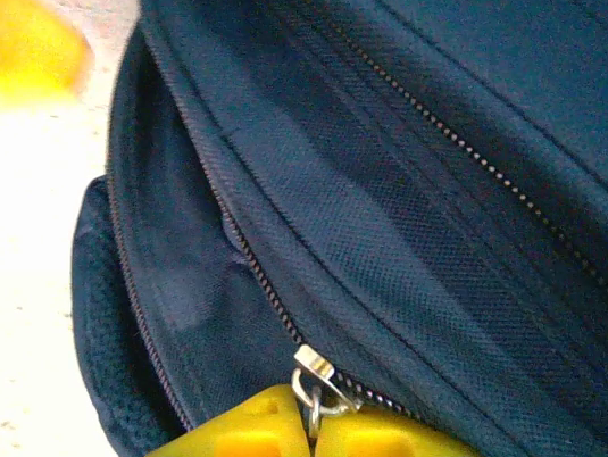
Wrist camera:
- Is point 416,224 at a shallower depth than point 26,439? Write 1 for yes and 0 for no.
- 1
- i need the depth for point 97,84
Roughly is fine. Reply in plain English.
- That's 250 mm.
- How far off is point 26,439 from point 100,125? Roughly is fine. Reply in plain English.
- That's roughly 158 mm.
